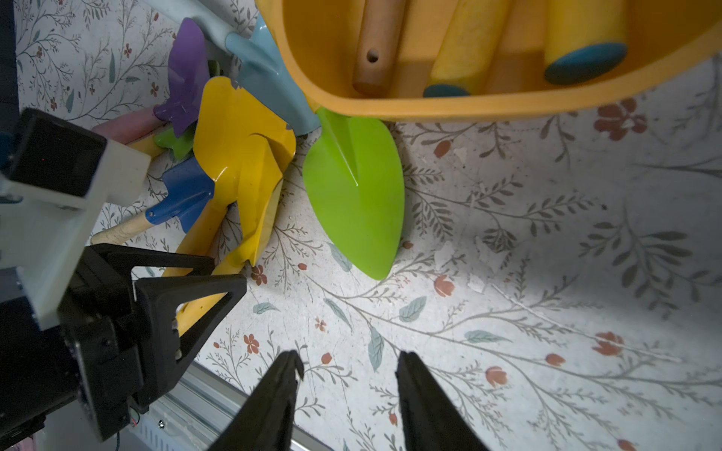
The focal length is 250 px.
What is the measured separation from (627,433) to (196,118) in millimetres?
353

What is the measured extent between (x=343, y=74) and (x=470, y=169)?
93mm

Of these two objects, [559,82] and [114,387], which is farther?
[114,387]

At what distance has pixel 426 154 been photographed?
161 millimetres

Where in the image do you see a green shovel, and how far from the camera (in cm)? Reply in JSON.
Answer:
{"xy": [355, 195], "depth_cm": 18.0}

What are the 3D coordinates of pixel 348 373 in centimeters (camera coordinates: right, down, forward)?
(-0.1, 11.1, 19.7)

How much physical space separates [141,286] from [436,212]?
0.592 feet

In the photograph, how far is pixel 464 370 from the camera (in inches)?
6.35

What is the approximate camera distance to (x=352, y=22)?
0.532ft

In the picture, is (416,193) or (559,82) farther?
(416,193)

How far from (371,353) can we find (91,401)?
15.7 centimetres

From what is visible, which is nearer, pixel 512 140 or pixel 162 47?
pixel 512 140

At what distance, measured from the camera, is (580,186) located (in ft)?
0.429

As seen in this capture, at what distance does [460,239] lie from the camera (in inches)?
6.16

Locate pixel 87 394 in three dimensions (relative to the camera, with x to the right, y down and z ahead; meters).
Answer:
(-0.129, 0.080, 0.124)

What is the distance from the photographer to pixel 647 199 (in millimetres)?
121

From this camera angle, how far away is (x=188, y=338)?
175mm

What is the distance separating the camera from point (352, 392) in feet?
0.647
